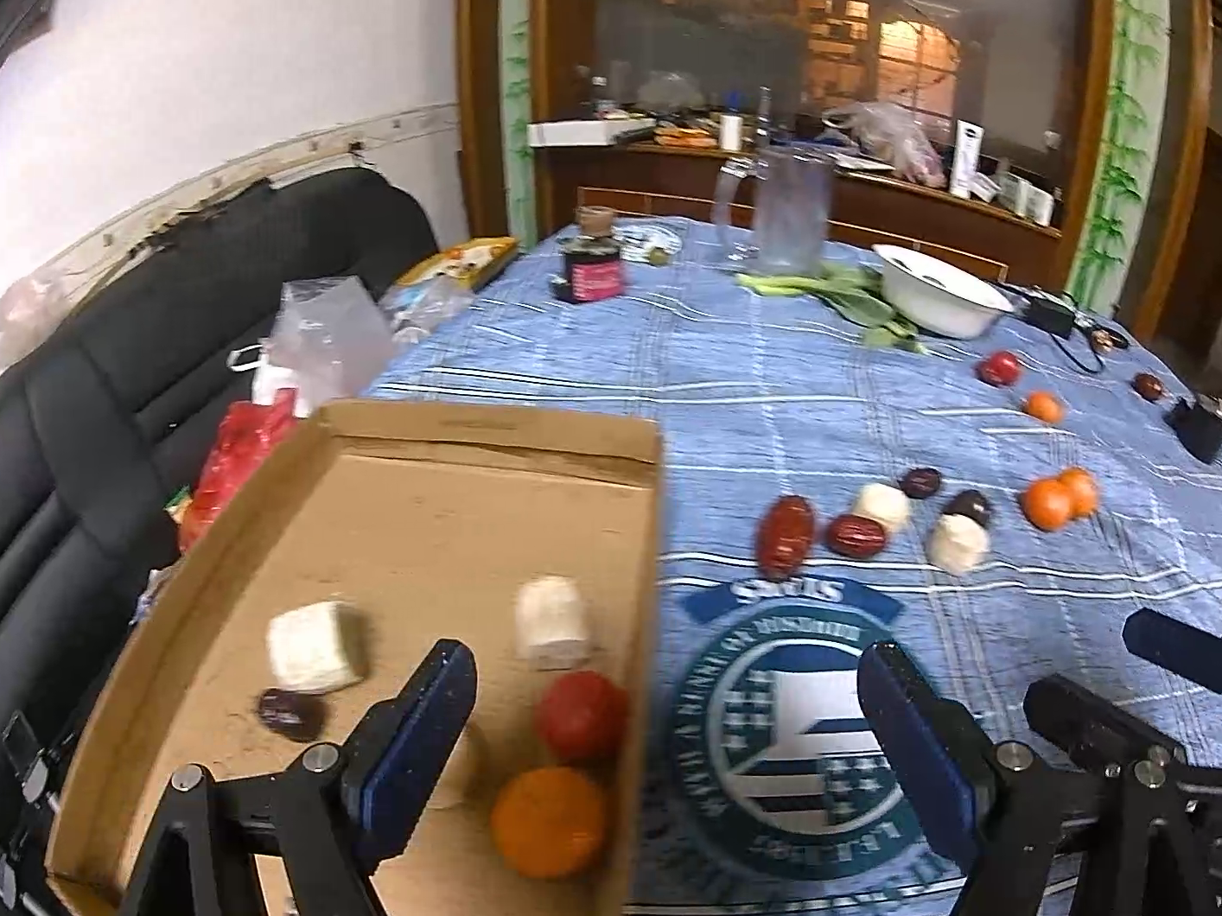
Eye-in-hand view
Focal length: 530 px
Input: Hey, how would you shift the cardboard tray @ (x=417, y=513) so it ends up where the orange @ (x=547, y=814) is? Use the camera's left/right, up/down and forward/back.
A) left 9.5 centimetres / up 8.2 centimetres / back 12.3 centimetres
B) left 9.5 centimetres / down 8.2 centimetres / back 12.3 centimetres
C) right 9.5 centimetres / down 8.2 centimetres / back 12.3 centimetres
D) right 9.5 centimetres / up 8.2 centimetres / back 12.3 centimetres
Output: C
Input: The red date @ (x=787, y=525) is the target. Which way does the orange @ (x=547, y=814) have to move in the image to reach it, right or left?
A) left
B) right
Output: B
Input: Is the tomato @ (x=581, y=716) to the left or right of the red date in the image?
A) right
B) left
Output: B
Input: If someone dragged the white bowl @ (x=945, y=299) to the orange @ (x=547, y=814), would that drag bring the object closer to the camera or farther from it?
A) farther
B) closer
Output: B
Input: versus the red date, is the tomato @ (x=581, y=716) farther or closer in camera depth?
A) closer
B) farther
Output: A
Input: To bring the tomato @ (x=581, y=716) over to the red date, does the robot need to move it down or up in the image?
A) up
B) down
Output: A
